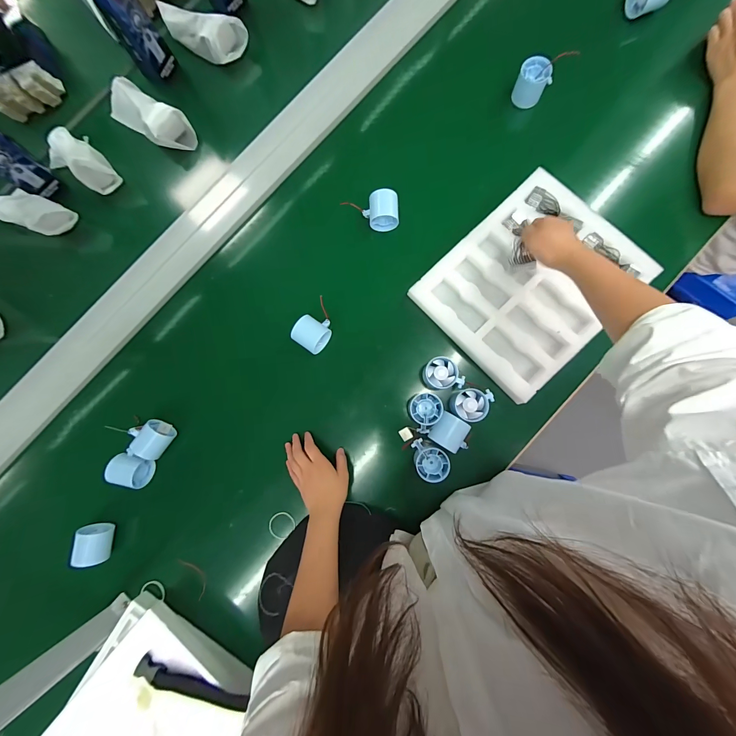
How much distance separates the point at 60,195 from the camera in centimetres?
70.1

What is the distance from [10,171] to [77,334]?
14.05 inches

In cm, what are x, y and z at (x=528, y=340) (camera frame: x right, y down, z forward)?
(27.7, -4.8, 54.3)

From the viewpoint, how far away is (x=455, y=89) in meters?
1.486

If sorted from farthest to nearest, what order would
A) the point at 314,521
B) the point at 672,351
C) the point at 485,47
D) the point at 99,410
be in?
the point at 485,47, the point at 99,410, the point at 314,521, the point at 672,351

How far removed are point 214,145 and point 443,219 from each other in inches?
50.44

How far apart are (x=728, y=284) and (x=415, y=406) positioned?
978mm

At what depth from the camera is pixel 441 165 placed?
169.9 centimetres

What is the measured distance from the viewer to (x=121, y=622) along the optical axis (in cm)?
51.6

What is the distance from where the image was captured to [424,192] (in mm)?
1757

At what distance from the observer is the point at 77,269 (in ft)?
2.406

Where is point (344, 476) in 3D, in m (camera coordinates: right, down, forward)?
(-0.038, 0.178, 0.518)

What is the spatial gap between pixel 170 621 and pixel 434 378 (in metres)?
0.594

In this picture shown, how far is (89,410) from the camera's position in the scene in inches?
34.52

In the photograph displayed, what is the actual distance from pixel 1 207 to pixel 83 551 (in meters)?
0.728

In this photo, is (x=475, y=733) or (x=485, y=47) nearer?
(x=475, y=733)

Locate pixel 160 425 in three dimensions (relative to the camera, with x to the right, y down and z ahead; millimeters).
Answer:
(-386, 108, 586)

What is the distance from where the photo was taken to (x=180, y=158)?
707 mm

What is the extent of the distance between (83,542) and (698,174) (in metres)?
1.297

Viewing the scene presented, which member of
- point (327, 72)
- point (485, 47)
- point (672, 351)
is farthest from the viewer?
point (485, 47)

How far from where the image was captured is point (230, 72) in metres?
0.703

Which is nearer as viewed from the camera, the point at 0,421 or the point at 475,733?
the point at 475,733

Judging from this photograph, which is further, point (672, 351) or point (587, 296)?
point (587, 296)
